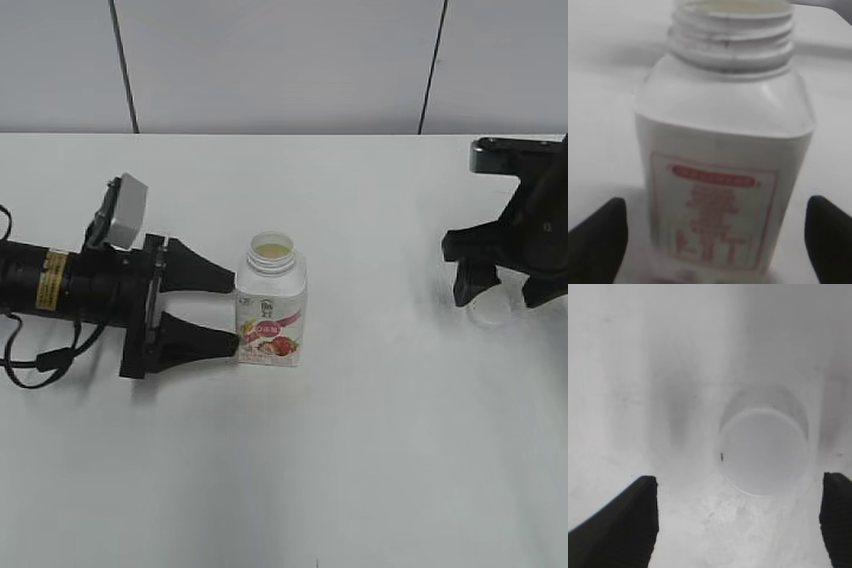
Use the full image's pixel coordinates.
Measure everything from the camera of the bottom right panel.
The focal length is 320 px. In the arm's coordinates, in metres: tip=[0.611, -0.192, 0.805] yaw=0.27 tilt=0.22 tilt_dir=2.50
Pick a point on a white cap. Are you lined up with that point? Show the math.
White cap: at (763, 449)
Going straight down, the gripper lands at: (746, 471)
Offset right in the image ≈ 0.007 m
Offset up in the image ≈ 0.010 m
Image right, in the arm's axes = (cos(yaw), sin(yaw)) = (cos(0.27), sin(0.27)) = (0.964, 0.267)
Image up, in the arm's axes = (-sin(yaw), cos(yaw)) = (-0.267, 0.964)
Move = offset right · image right + offset up · image up = 0.007 · (0.964, 0.267) + 0.010 · (-0.267, 0.964) = (0.004, 0.012) m
Target = tip + move = (0.611, -0.192) + (0.004, 0.012) = (0.615, -0.180) m
Length of the move = √(0.004² + 0.012²) = 0.013 m
Lined up (within 0.02 m)? 0.013 < 0.02, so yes
